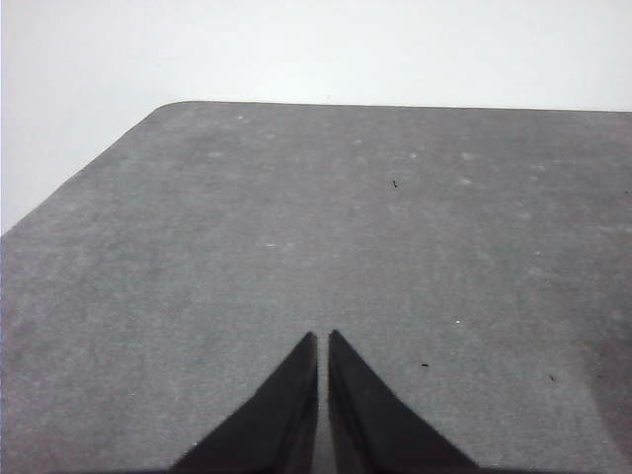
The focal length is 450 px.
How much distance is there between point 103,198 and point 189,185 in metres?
0.082

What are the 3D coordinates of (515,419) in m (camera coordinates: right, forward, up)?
(0.102, 0.239, -0.097)

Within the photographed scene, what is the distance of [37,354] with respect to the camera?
0.274 m

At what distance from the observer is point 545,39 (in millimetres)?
645

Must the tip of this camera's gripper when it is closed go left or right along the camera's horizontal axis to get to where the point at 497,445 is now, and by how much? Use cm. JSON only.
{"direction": "right", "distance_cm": 8.6}

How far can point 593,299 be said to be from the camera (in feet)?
1.056

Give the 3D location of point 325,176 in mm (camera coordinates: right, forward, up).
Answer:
(2, 492, 67)

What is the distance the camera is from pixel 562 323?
301 millimetres

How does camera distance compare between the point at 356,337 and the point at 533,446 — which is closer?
the point at 533,446

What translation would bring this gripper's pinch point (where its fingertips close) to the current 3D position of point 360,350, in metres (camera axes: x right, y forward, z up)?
(0.022, 0.156, -0.040)

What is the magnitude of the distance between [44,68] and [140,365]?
2.026ft

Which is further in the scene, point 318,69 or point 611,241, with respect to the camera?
point 318,69

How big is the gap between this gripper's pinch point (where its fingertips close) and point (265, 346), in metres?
0.167

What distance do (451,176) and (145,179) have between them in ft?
1.089

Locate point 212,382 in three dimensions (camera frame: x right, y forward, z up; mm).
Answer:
(-63, 257, -83)

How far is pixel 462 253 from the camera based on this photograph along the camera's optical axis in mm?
370

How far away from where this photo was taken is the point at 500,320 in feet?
0.996

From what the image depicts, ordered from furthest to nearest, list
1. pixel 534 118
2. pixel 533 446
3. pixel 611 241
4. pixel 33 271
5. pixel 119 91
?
1. pixel 119 91
2. pixel 534 118
3. pixel 611 241
4. pixel 33 271
5. pixel 533 446

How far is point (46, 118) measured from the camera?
719mm

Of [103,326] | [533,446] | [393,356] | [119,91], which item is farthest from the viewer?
[119,91]

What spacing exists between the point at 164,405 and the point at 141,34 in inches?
23.66

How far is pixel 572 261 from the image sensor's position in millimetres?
361

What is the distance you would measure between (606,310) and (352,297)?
17.6cm

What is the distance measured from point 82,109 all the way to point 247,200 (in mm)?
445

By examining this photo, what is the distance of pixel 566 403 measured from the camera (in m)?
0.248

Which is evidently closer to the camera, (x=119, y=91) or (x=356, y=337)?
(x=356, y=337)

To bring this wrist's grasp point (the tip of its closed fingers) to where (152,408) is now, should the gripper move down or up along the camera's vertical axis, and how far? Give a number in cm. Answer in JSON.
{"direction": "down", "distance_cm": 6.3}
